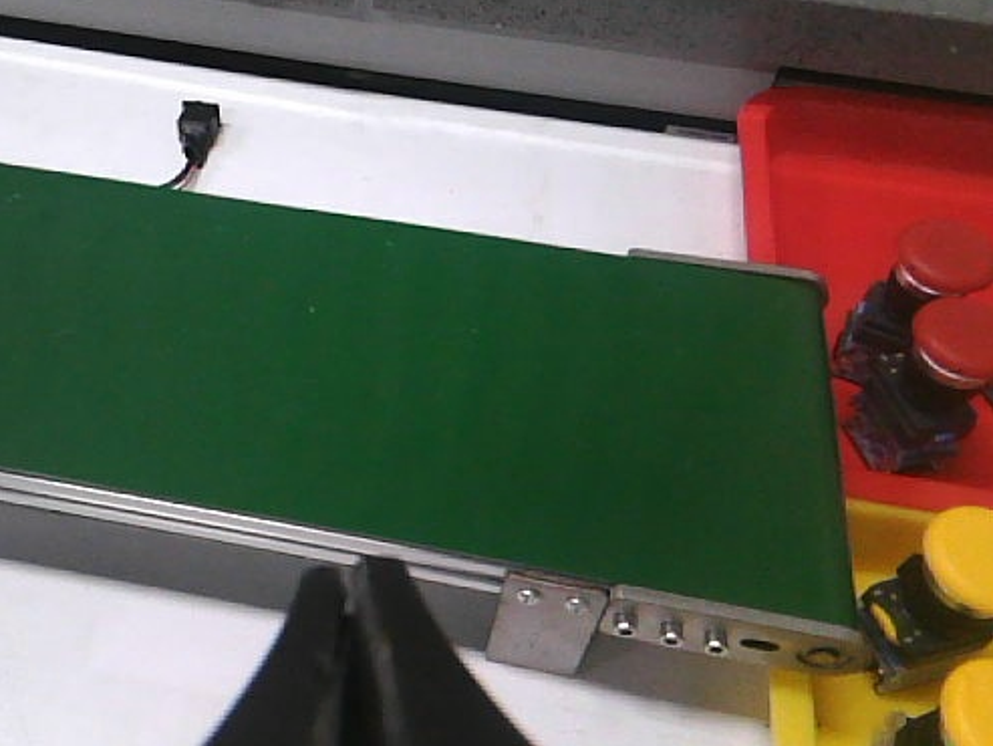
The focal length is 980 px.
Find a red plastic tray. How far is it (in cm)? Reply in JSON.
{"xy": [844, 166], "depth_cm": 52.8}
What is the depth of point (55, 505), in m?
0.344
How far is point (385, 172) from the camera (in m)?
0.534
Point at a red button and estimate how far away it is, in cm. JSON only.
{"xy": [947, 257], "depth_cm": 38.8}
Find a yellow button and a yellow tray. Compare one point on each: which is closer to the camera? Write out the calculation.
Yellow button: at (961, 533), depth: about 31.5 cm
Yellow tray: at (826, 720), depth: about 35.4 cm
Compare the depths: 31.5 < 35.4
Closer to the camera: yellow button
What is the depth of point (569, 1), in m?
0.496
